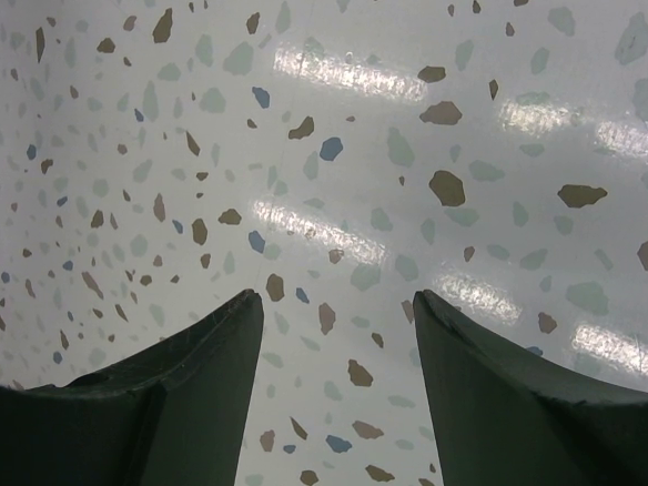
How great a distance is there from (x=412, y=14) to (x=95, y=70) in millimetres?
245

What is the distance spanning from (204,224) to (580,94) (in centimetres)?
23.8

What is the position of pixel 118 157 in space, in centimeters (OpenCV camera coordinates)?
(-15.7, -6.6, 33.8)

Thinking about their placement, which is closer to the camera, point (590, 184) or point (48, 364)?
point (590, 184)

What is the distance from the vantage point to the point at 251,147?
27.9 cm

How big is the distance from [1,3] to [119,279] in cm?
24.7

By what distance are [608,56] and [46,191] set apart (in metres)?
0.423

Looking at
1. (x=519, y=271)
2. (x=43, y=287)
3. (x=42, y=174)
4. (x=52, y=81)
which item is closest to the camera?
(x=519, y=271)

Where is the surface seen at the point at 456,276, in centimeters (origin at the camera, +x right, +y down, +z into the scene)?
(7.1, 1.8, 23.2)

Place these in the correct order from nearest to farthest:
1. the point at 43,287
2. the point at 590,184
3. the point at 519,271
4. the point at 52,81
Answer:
the point at 590,184 → the point at 519,271 → the point at 52,81 → the point at 43,287

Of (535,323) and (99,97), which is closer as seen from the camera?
(535,323)

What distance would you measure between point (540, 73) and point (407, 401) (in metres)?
0.191

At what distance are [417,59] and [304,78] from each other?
0.067 meters

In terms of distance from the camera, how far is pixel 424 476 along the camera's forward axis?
0.264 metres

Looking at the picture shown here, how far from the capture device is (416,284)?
24.4 cm

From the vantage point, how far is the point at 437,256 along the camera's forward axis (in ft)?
0.772

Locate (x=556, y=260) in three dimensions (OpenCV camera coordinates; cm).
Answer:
(11.3, 0.8, 20.7)

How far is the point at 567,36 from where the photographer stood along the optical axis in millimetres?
189

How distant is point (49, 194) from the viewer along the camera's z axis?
1.273ft

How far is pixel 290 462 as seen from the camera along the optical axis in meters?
0.314

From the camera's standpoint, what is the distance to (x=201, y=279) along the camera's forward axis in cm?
32.0

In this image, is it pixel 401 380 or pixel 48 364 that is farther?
pixel 48 364

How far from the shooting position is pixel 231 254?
0.995 feet
